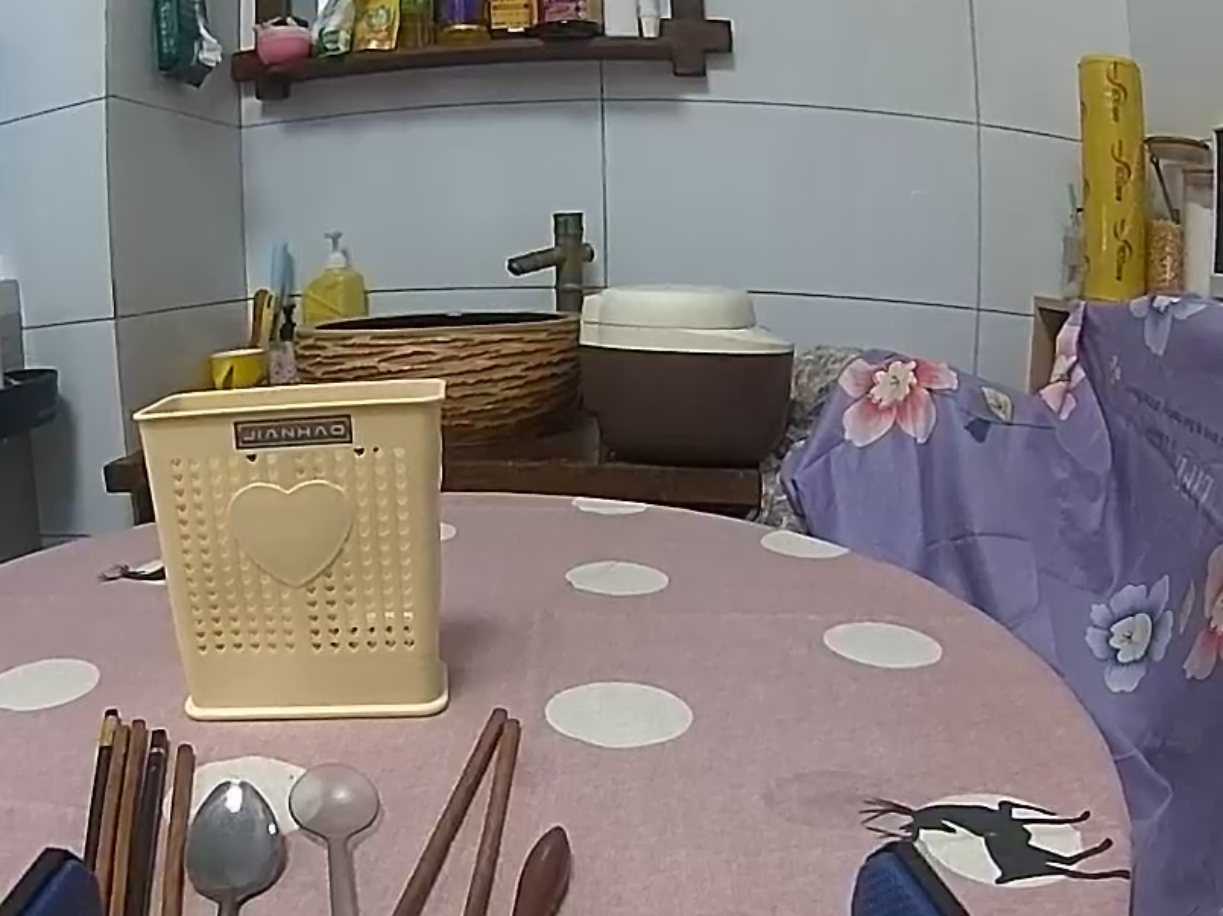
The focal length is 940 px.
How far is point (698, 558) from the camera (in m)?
0.677
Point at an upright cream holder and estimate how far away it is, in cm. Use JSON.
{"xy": [309, 549], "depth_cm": 42.3}
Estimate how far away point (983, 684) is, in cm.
45.4
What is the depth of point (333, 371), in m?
1.075
